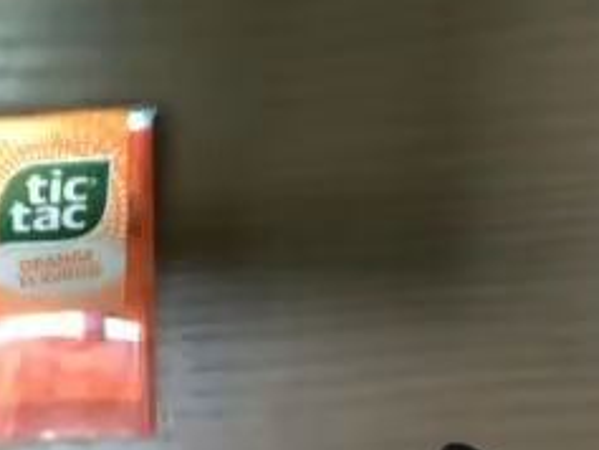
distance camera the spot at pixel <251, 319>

I'd say 0.184 m.

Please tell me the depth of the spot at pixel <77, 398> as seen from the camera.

Maybe 0.164 m.

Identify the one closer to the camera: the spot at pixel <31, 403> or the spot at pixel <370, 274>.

The spot at pixel <31, 403> is closer to the camera.

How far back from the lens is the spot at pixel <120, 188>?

The depth is 0.156 m.

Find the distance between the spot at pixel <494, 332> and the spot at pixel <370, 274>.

I get 0.032 m.

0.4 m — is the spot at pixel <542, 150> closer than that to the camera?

Yes.

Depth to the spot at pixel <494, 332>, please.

That's 0.200 m.

